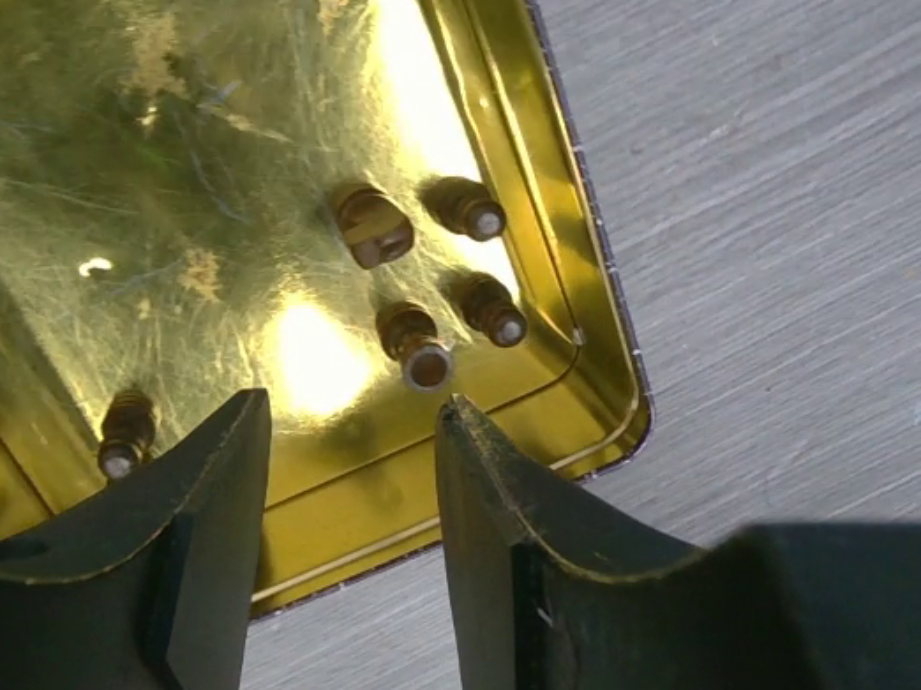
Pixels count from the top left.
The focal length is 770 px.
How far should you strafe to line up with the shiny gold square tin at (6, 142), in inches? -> Looks like 3.5 inches left.
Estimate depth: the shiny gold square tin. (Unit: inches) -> It's 7.8 inches away.
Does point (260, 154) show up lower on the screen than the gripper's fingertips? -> No.
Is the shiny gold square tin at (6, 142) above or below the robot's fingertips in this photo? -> The shiny gold square tin at (6, 142) appears above the robot's fingertips in the photo.
